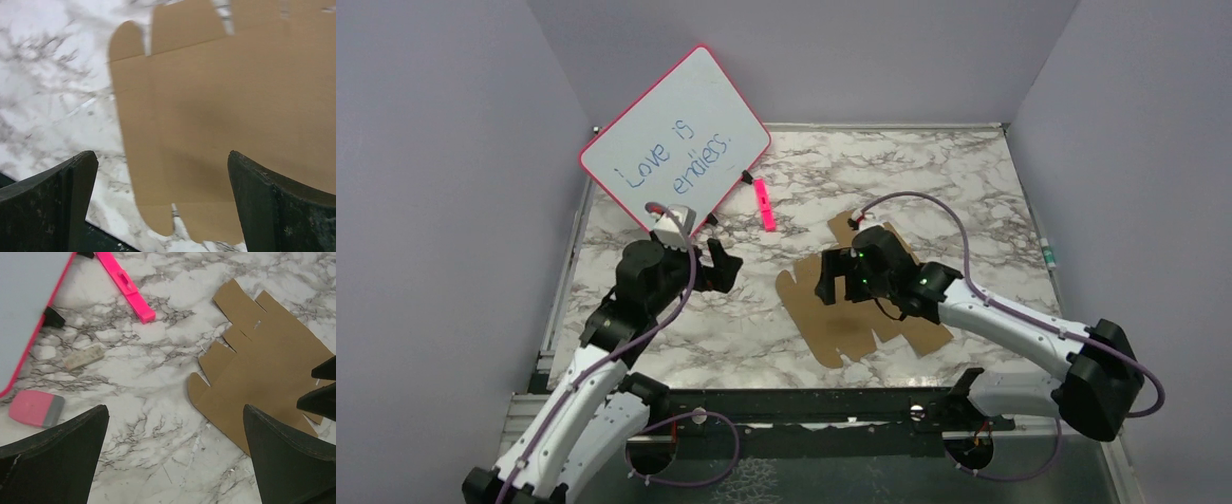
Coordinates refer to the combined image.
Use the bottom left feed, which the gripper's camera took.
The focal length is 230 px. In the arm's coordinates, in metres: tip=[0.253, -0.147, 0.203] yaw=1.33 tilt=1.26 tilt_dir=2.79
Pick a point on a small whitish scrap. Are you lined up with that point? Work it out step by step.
Small whitish scrap: pixel (83, 357)
Where the gripper would land if lowered vertically: (135, 441)
Gap right in the picture: about -0.083 m
Gap up in the picture: about 0.113 m
Picture right, in the arm's axes = (cos(yaw), sin(yaw)) = (cos(1.33), sin(1.33)) = (0.238, 0.971)
Picture up, in the arm's axes = (-sin(yaw), cos(yaw)) = (-0.971, 0.238)
Move = gap right * picture right + gap up * picture up = -0.083 * (0.238, 0.971) + 0.113 * (-0.971, 0.238) = (-0.129, -0.054) m
Goal = tip + move = (0.253, -0.147) + (-0.129, -0.054) = (0.124, -0.201) m
Distance to move = sqrt((-0.129)^2 + (-0.054)^2) = 0.140 m
Lined up (within 0.02 m)? 0.140 >= 0.02, so no
